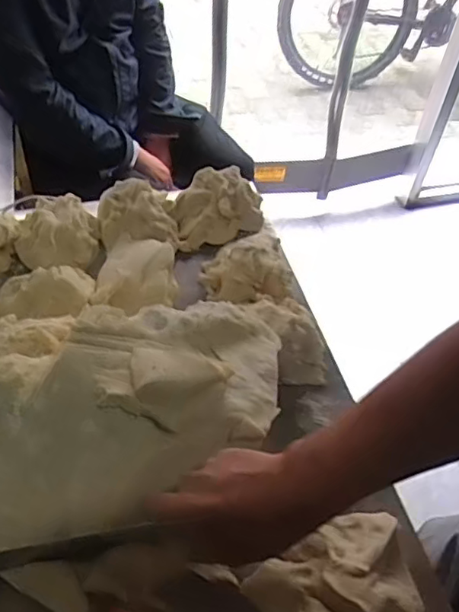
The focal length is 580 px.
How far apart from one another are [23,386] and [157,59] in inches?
38.93

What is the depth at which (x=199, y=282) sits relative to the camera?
2.669ft

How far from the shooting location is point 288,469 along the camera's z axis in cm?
42.6

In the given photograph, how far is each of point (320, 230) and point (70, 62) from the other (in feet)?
4.455

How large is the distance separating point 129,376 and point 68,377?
53 millimetres

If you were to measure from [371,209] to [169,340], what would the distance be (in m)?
1.802

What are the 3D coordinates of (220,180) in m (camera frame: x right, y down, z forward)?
(-0.014, -0.188, 0.858)

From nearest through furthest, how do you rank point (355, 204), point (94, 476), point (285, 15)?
point (94, 476) → point (285, 15) → point (355, 204)

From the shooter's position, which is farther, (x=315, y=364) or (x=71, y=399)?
(x=315, y=364)

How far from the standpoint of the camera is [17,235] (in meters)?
0.808

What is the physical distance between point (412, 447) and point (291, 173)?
170.2 cm

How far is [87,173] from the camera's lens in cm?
115.7

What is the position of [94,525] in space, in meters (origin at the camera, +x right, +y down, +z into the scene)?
(-0.111, 0.179, 0.480)

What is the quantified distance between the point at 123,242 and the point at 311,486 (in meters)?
0.489

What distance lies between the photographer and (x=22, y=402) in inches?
19.60

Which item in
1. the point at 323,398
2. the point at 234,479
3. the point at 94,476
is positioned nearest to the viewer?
the point at 234,479

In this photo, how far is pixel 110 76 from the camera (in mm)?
1188

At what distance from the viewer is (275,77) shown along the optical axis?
272.5cm

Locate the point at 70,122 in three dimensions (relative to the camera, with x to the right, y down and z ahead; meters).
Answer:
(-0.309, -0.356, 1.092)

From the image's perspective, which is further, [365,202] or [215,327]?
[365,202]

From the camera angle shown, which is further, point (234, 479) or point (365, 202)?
point (365, 202)

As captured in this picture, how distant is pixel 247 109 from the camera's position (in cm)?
277.2

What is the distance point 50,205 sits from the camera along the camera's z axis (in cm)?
81.6
